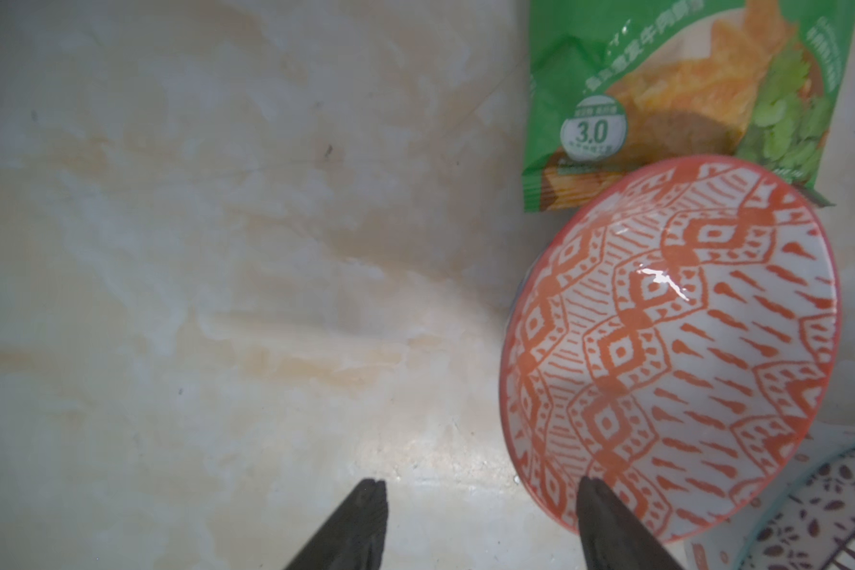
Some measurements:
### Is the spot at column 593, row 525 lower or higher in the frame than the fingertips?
lower

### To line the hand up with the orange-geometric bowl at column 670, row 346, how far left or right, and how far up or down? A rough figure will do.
right 0.09m, then up 0.01m

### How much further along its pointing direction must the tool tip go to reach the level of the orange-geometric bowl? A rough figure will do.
0.05m

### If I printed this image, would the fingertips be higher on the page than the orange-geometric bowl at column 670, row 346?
no

